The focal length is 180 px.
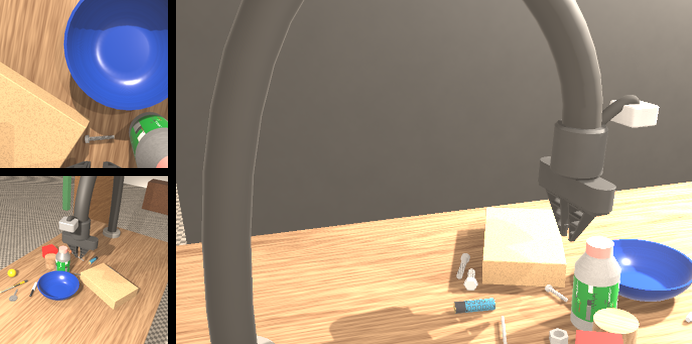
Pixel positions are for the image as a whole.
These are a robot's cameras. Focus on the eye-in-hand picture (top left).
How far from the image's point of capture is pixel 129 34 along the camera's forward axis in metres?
0.207

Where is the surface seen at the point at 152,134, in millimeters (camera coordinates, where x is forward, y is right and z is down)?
(145, 58, 43)

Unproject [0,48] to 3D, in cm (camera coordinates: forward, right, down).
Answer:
(23.7, -9.8, -4.3)

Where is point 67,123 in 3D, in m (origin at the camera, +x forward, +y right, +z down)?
(0.193, -0.017, 0.042)

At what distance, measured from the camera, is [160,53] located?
20.0 centimetres

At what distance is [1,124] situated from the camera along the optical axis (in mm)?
204

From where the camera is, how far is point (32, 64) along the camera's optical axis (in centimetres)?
23.2

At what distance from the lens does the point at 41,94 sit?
0.692 ft

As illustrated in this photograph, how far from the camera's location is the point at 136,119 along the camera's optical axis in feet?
0.676

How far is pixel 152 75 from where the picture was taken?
0.660 ft

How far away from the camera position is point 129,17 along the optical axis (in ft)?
0.671

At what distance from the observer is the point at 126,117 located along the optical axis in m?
0.218
